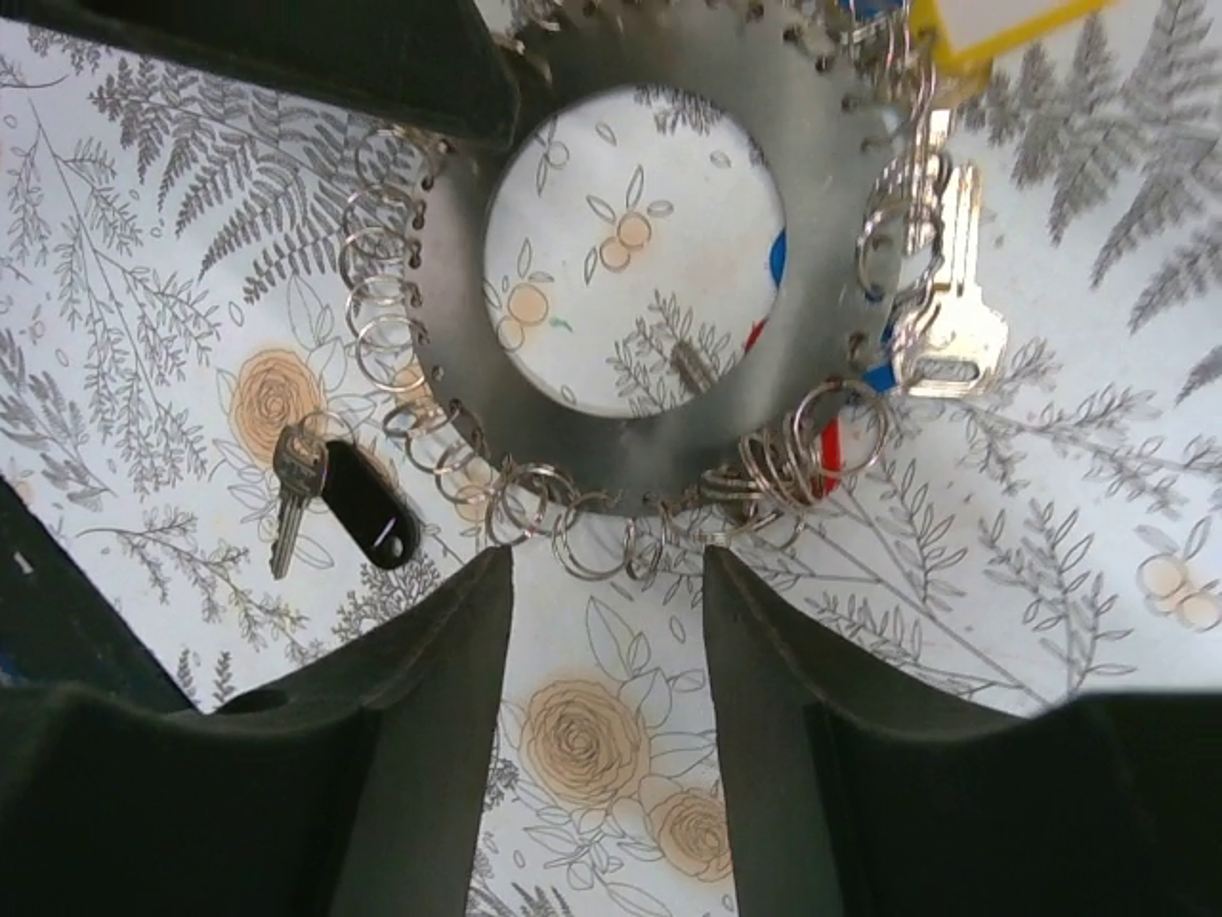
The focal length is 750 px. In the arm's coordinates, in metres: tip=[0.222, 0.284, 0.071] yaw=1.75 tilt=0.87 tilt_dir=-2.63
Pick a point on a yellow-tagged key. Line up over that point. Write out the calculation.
Yellow-tagged key: pixel (978, 29)
Where the gripper would land: (685, 525)
Gap right in the picture ≈ 0.068 m
Gap up in the picture ≈ 0.117 m
Picture right, in the arm's axes = (cos(yaw), sin(yaw)) = (cos(1.75), sin(1.75)) = (-0.178, 0.984)
Picture up, in the arm's axes = (-sin(yaw), cos(yaw)) = (-0.984, -0.178)
Move = gap right · picture right + gap up · picture up = 0.068 · (-0.178, 0.984) + 0.117 · (-0.984, -0.178) = (-0.127, 0.046) m
New position = tip + move = (0.222, 0.284) + (-0.127, 0.046) = (0.095, 0.330) m
Distance to move = √((-0.127)² + 0.046²) = 0.135 m
Lined up already (within 0.02 m)? 0.135 ≥ 0.02, so no
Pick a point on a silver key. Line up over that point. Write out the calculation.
Silver key: pixel (957, 335)
Where the gripper would land: (685, 525)
Gap right in the picture ≈ 0.066 m
Gap up in the picture ≈ 0.049 m
Picture right, in the arm's axes = (cos(yaw), sin(yaw)) = (cos(1.75), sin(1.75)) = (-0.178, 0.984)
Picture up, in the arm's axes = (-sin(yaw), cos(yaw)) = (-0.984, -0.178)
Move = gap right · picture right + gap up · picture up = 0.066 · (-0.178, 0.984) + 0.049 · (-0.984, -0.178) = (-0.060, 0.056) m
New position = tip + move = (0.222, 0.284) + (-0.060, 0.056) = (0.162, 0.340) m
Distance to move = √((-0.060)² + 0.056²) = 0.082 m
Lined up already (within 0.02 m)? 0.082 ≥ 0.02, so no
